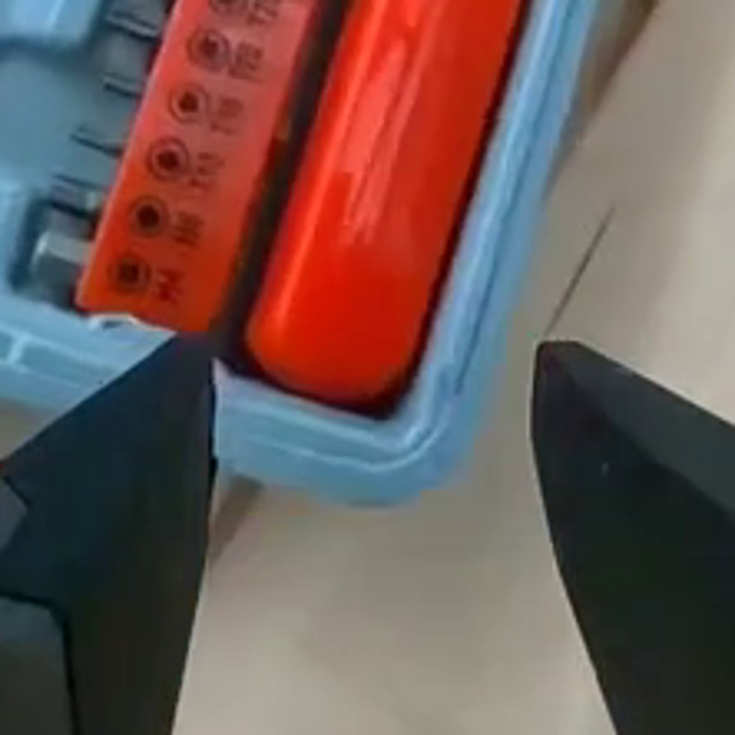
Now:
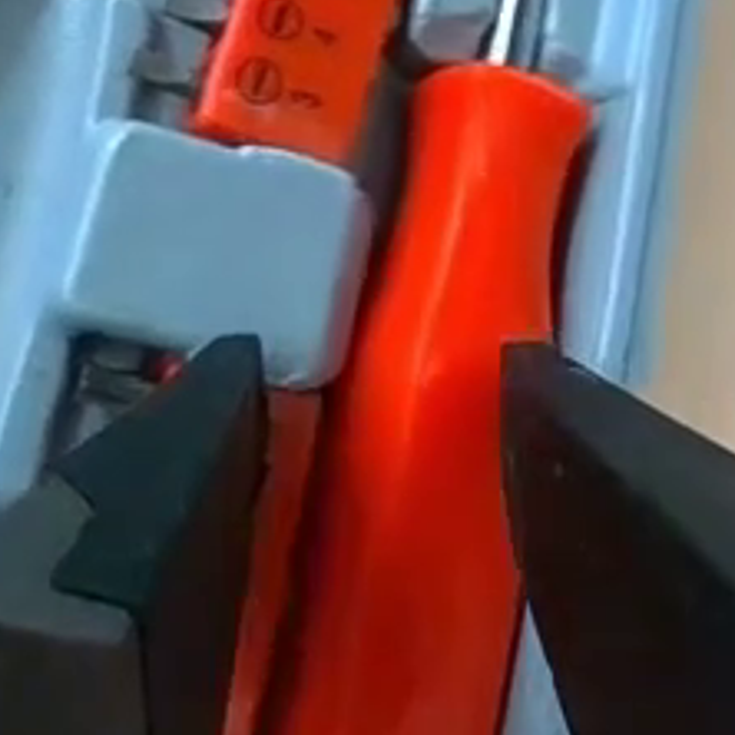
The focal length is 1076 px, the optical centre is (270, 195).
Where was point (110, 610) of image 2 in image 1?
on the gripper
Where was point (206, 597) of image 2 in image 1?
on the gripper
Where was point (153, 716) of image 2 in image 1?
on the gripper
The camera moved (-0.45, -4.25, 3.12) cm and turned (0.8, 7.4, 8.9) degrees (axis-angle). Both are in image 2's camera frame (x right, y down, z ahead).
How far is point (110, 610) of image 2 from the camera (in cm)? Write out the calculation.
Same point in image 1: it moves with the camera, so can't triangulate
Depth ≈ 5.7 cm
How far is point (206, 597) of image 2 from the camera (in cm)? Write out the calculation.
Same point in image 1: it moves with the camera, so can't triangulate
Depth ≈ 7.7 cm
